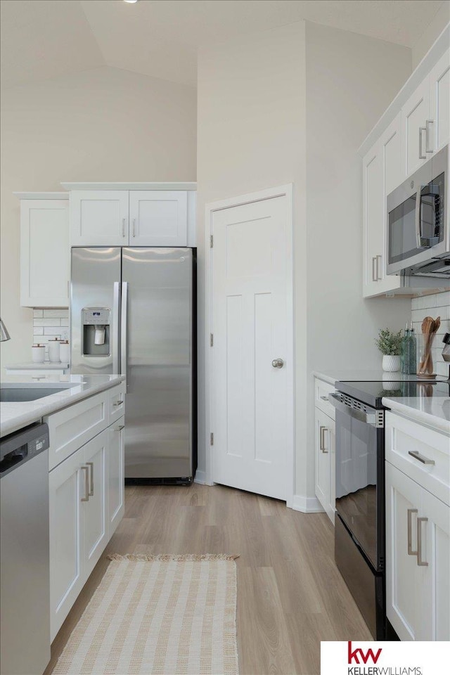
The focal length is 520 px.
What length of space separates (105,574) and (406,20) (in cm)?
354

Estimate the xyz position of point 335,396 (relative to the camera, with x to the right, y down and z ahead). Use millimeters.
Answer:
(507, 274, 2395)

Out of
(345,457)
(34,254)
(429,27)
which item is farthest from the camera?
(34,254)

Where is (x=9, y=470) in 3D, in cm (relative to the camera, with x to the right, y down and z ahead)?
(-54, 33, 130)

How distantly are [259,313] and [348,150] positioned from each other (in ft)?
4.00

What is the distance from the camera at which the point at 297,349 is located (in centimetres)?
339

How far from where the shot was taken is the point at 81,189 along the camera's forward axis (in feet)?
13.9

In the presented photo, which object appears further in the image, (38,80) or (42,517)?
(38,80)

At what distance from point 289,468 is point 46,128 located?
149 inches

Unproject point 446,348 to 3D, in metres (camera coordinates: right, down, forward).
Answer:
(1.10, 0.05, 2.59)

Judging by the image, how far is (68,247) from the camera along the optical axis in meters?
4.38

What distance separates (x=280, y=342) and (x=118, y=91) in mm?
2995

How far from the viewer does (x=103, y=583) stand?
2.31 m

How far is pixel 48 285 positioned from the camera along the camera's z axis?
14.6 feet

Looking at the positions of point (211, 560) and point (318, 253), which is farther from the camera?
point (318, 253)

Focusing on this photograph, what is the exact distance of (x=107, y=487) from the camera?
2426 millimetres

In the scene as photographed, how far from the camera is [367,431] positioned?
1960 millimetres

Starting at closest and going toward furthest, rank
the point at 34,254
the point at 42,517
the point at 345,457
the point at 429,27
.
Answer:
the point at 42,517, the point at 345,457, the point at 429,27, the point at 34,254

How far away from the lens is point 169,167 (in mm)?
4742

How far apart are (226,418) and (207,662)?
211 cm

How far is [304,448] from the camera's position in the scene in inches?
132

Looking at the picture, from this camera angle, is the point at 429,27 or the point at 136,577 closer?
the point at 136,577

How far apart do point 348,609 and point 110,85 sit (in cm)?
465
